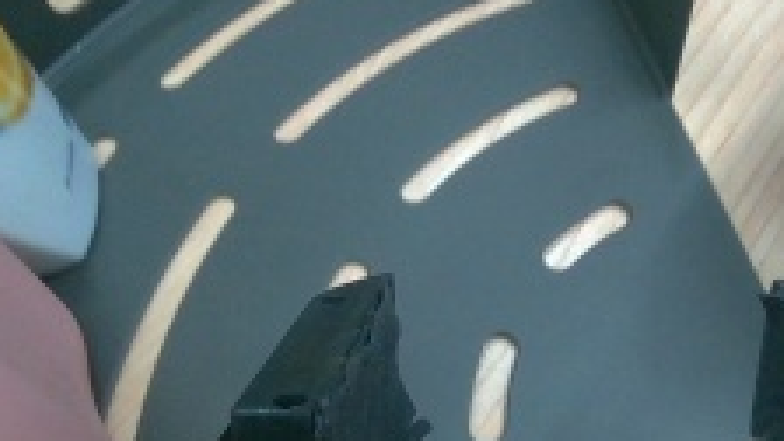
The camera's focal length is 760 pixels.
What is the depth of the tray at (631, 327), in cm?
18.9
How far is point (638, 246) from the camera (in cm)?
18.2
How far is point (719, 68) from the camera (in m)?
0.210
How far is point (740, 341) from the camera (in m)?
0.170
